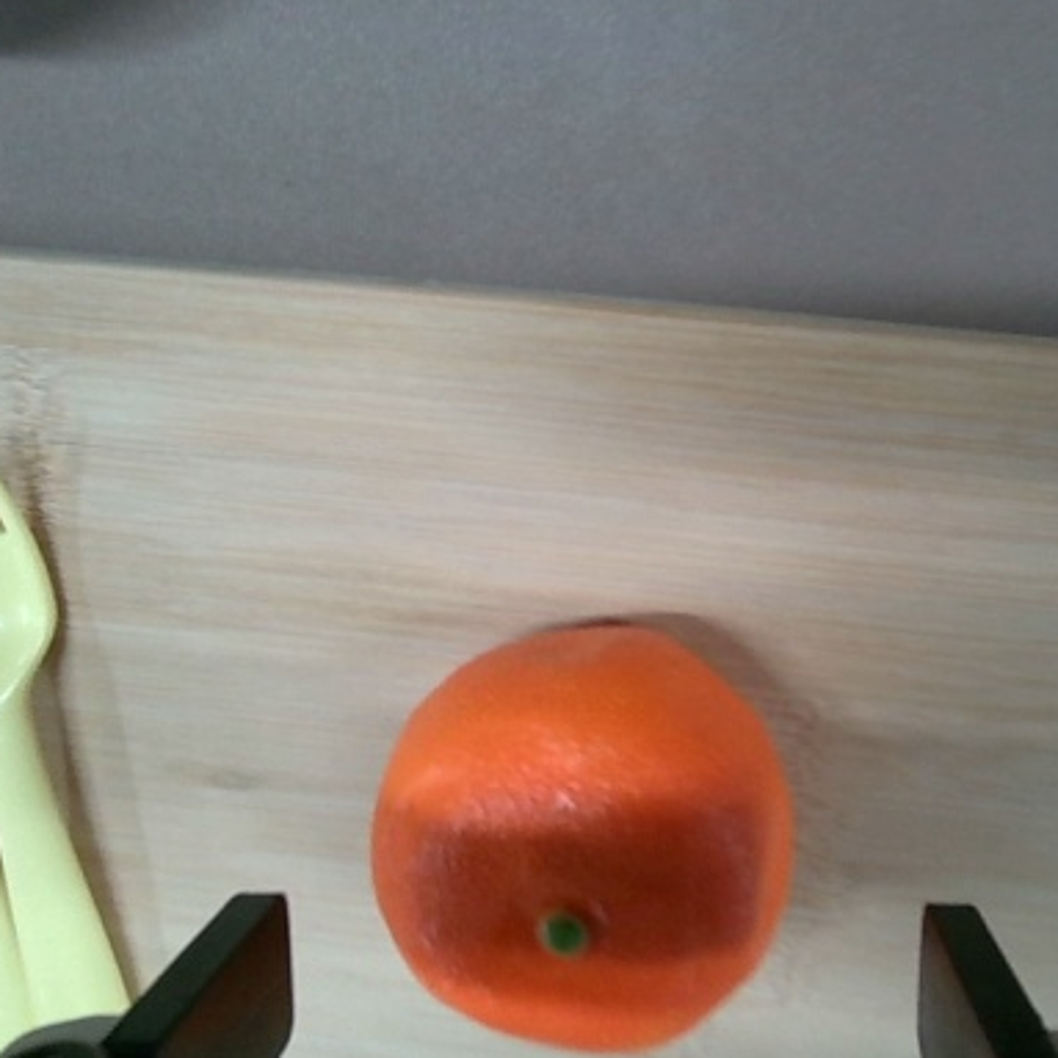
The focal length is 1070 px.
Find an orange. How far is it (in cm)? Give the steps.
Pixel: (584, 827)
Edge pixels: (371, 838), (791, 838)
Span in the image = 791 - 371 = 420 px
Actual span: about 7.2 cm
Distance = focal length * actual span / span in the image = 1070 * 7.2 / 420 = 18.3 cm
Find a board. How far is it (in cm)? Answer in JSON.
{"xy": [1031, 592], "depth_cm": 20.4}
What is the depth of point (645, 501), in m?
0.206
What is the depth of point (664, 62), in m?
0.194
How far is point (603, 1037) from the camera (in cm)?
17.9
